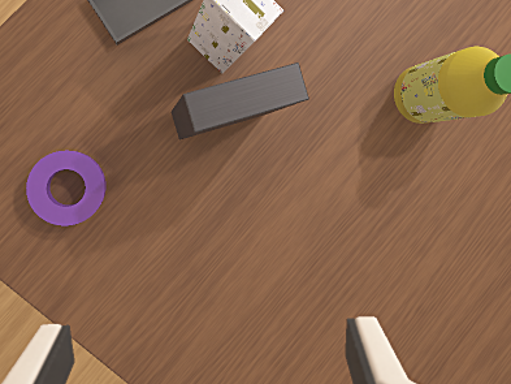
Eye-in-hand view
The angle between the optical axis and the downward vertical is 13 degrees.
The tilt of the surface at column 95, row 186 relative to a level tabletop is 0 degrees.
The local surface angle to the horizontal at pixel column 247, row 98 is 0 degrees.
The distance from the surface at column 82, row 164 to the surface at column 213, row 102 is 16 centimetres.
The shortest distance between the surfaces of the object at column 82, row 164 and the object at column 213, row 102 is 7 centimetres.
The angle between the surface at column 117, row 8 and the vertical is 90 degrees.
